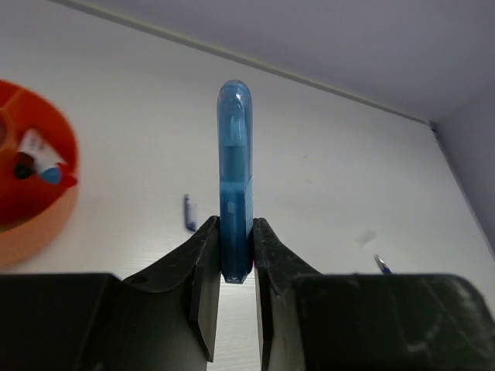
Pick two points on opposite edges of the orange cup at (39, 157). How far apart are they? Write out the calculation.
True size ≈ 13.5 cm
Endpoints: (39, 96), (39, 250)
Size in the image = 250 − 96 = 154 px
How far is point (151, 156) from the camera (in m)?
0.390
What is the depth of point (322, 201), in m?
0.488
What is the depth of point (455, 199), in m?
0.676
